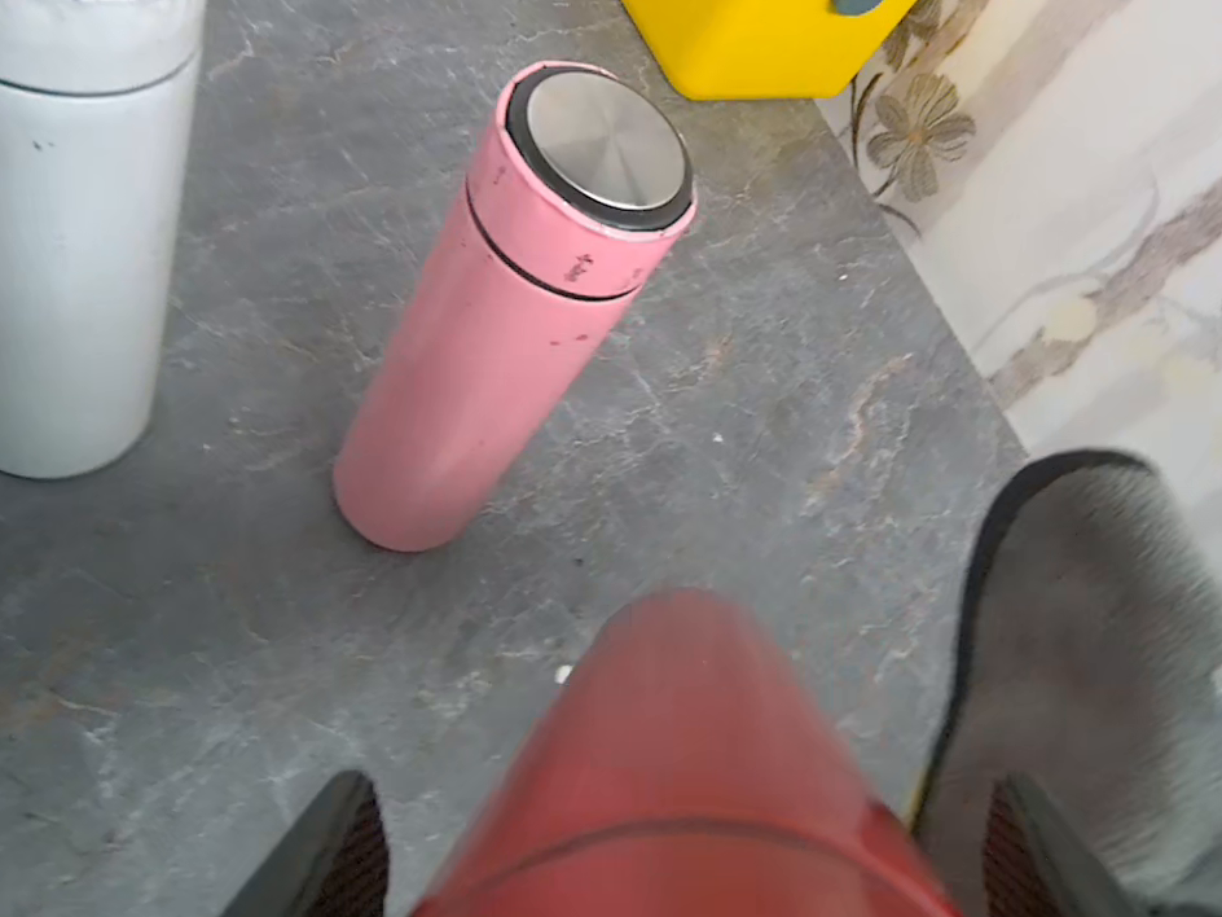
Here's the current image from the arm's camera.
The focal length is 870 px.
What's the minimum gripper opening that fits around the steel lid near column 590, row 131? (Unit: millimeters) Use a full sentence. For the steel lid near column 590, row 131, the width is 55 mm.
